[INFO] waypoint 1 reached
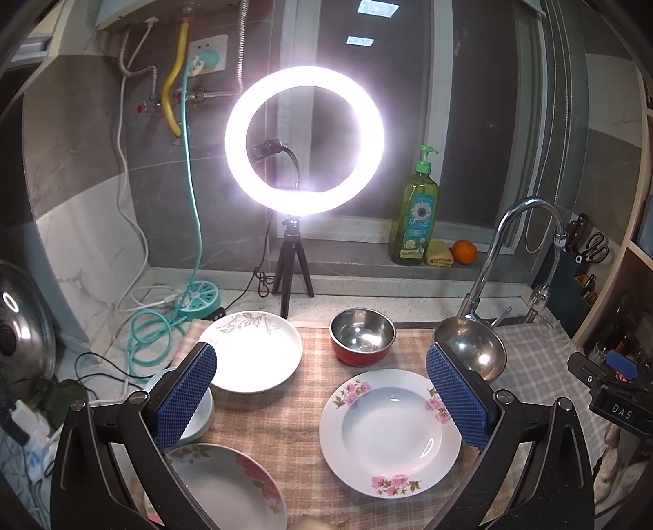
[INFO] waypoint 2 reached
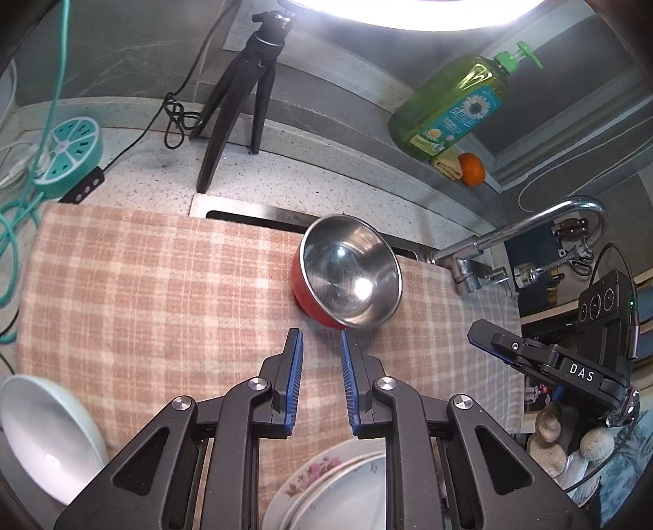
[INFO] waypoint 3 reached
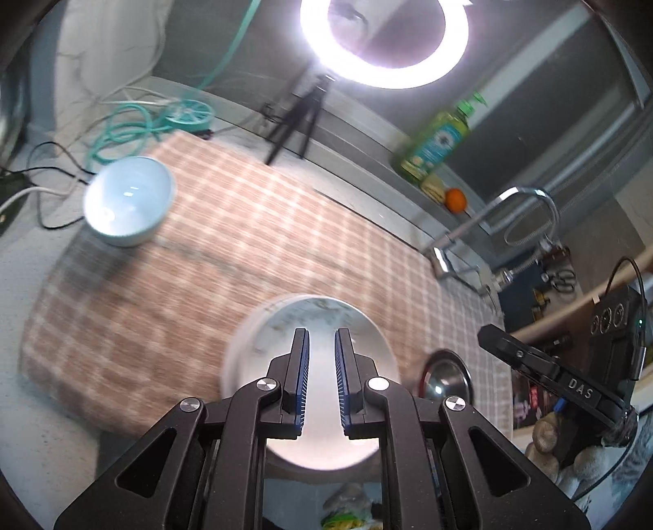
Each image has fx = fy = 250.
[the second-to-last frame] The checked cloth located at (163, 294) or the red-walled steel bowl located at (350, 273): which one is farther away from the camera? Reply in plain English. The red-walled steel bowl is further.
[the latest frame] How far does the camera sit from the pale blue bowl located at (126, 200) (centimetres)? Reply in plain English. It's about 22.5 centimeters away.
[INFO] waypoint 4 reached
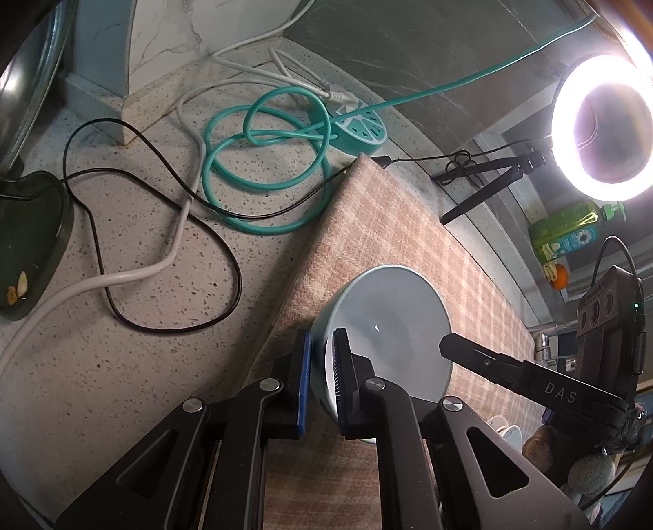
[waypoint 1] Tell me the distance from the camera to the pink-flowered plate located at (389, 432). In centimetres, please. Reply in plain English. Depth: 29.4 centimeters.
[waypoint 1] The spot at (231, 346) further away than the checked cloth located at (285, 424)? Yes.
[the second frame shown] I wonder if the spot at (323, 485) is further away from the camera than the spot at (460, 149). No.
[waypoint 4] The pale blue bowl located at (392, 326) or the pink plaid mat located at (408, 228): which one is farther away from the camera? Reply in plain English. That's the pink plaid mat.
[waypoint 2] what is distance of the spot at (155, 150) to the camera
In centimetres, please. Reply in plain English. The spot at (155, 150) sits about 24.5 centimeters away.
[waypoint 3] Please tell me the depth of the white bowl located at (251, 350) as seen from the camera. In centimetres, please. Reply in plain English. About 21.1 centimeters.
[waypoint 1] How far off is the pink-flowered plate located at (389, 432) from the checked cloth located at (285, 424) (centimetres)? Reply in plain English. Just about 14.8 centimeters.
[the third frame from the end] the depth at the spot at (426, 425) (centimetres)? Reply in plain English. I'd say 5.8 centimeters.
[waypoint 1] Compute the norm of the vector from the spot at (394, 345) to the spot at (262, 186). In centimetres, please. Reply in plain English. Somewhere around 37.0 centimeters.
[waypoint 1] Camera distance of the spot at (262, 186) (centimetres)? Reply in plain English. It's roughly 39.7 centimeters from the lens.
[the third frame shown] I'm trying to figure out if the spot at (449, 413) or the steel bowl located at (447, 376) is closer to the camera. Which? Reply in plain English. The spot at (449, 413), it seems.
